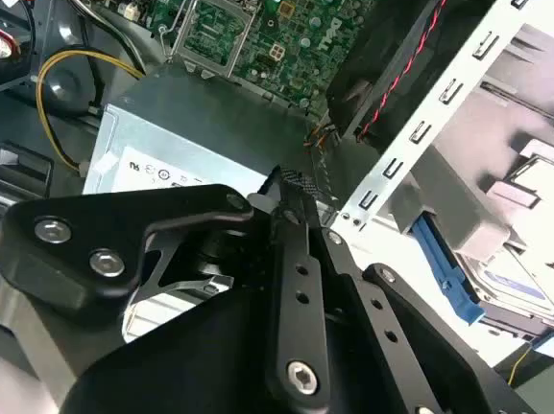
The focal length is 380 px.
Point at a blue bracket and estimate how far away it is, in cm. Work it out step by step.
Pixel: (449, 277)
Opposite edges: (434, 276), (456, 264)
Size in pixels = √((456 - 434)² + (276 - 264)²) = 25 px
Real size ≈ 1.9 cm
Depth = focal length · real size / size in pixels = 380 · 1.9 / 25 = 28.9 cm
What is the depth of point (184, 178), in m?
0.220
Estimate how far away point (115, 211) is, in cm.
8.7
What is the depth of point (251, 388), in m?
0.066
